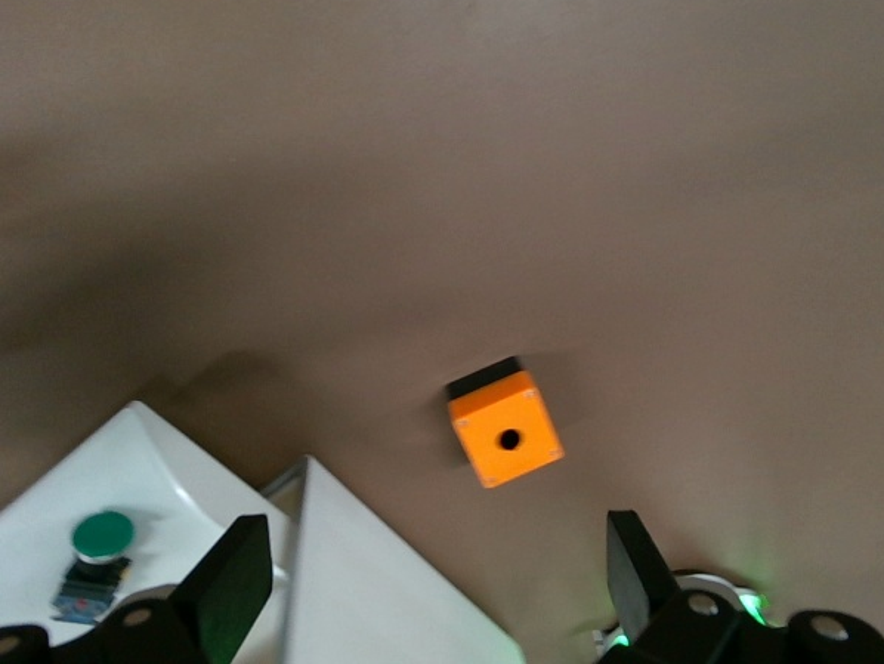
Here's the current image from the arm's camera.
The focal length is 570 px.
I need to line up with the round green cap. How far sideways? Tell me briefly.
Probably 24.9 cm left.

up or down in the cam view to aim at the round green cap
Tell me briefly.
Should be down.

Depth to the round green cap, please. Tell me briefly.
It's 39.9 cm away.

